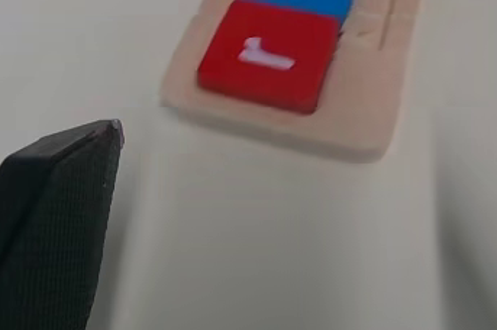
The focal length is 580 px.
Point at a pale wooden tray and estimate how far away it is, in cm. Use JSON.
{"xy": [352, 123], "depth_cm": 15.3}
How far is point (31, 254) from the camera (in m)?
0.068
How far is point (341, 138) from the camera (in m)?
0.151
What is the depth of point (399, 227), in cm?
14.2
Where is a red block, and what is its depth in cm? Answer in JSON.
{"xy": [268, 54], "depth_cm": 15.5}
